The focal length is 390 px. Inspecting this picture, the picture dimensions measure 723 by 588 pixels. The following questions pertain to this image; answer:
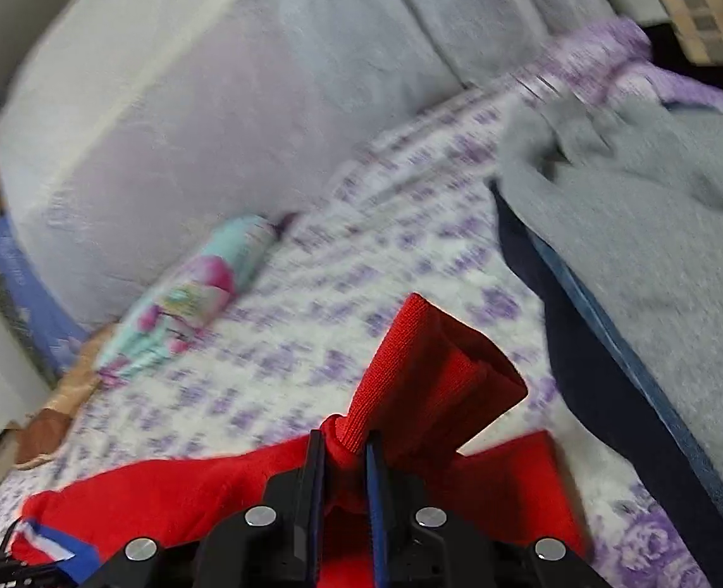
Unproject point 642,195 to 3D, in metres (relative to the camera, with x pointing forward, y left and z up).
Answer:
(0.165, -0.150, 0.058)

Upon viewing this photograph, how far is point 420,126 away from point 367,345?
588mm

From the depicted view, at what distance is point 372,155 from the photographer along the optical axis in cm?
83.3

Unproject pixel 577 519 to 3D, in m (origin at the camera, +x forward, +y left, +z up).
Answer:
(0.128, -0.095, -0.093)

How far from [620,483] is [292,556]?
0.478 feet

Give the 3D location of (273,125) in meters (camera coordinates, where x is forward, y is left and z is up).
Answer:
(0.890, 0.211, 0.423)

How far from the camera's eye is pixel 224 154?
937 mm

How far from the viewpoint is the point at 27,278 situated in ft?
4.066

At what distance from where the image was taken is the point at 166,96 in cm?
86.5

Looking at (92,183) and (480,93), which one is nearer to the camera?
(480,93)

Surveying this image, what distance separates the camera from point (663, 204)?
0.152m

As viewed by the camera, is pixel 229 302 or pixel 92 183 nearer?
pixel 229 302

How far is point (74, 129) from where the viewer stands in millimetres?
897

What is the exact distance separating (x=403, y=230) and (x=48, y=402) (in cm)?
96.0

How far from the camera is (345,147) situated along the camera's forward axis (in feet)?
2.886

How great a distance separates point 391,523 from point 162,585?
0.052m

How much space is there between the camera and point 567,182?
0.689ft

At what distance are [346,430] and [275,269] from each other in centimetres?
75.5

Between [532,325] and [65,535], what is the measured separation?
1.559ft

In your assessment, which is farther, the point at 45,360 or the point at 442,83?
the point at 45,360

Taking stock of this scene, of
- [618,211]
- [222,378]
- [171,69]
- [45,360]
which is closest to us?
[618,211]

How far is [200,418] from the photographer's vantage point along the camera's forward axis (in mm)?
419

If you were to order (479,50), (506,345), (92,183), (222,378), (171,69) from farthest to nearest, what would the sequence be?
(92,183) → (171,69) → (479,50) → (222,378) → (506,345)
